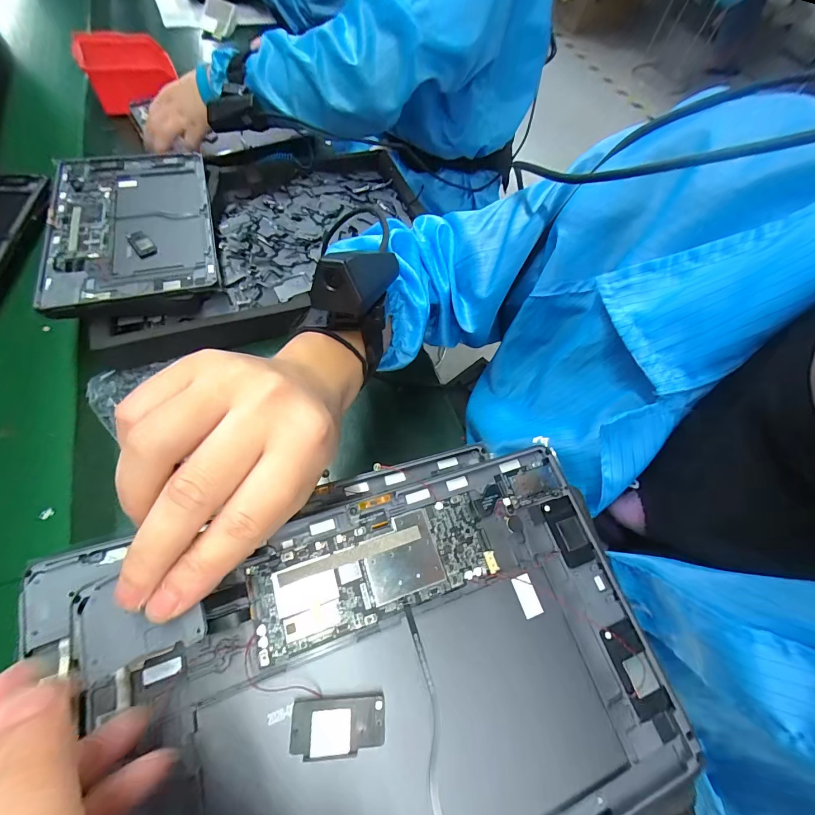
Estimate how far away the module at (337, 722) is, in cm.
16.0
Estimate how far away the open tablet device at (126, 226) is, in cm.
42.0
